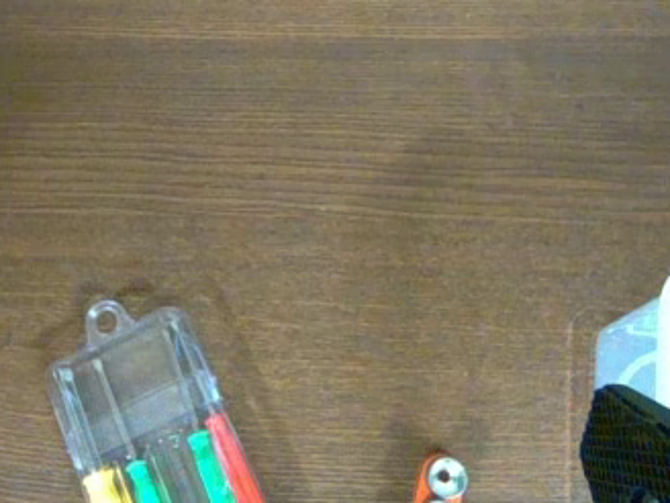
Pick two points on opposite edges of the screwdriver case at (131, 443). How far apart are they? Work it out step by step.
Physical size ~ 7.3 cm
Endpoints: (75, 464), (223, 411)
Size in pixels = sqrt((223 - 75)**2 + (464 - 411)**2) = 157 px
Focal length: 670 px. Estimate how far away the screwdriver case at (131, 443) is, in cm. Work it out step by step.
Depth = focal length * physical size / size in pixels = 670 * 7.3 / 157 = 31.2 cm
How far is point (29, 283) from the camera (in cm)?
34.4
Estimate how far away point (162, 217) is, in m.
0.349
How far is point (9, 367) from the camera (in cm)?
33.0
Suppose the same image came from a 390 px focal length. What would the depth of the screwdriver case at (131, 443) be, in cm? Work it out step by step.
Depth = focal length * physical size / size in pixels = 390 * 7.3 / 157 = 18.1 cm
